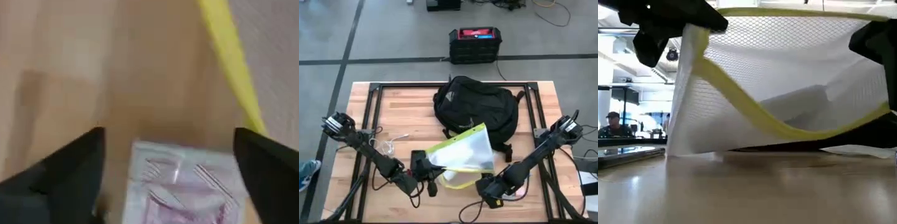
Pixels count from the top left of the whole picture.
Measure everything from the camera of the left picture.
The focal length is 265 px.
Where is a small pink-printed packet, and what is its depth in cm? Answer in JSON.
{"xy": [178, 193], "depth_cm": 14.8}
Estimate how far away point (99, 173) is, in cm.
9.5
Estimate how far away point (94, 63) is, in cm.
16.4
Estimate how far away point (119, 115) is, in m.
0.164
